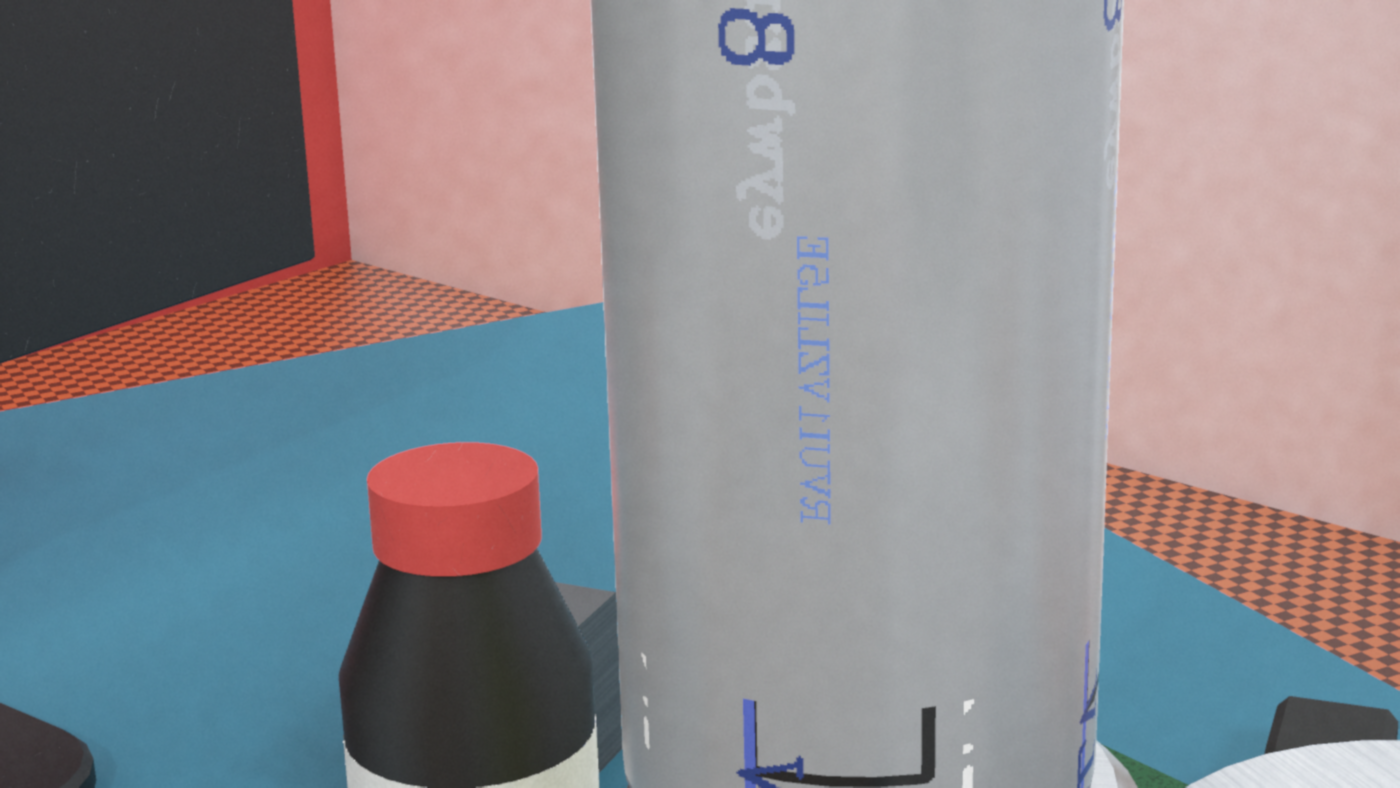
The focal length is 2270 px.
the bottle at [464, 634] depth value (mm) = 391
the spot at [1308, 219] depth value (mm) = 2911
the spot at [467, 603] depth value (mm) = 391
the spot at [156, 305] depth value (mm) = 624
